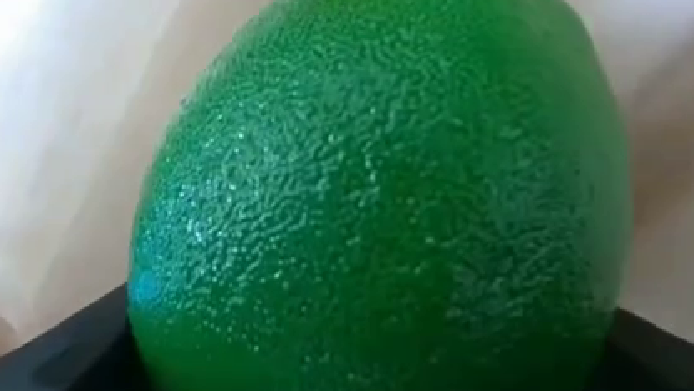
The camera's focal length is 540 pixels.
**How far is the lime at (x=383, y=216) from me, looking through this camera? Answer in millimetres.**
59 millimetres

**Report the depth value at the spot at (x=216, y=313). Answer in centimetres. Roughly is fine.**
6 centimetres

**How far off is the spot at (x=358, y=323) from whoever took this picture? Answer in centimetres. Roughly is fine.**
6 centimetres

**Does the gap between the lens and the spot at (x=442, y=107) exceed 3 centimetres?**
Yes

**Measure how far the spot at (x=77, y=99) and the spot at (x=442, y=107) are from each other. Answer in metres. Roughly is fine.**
0.15 metres

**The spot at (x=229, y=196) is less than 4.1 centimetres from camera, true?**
No

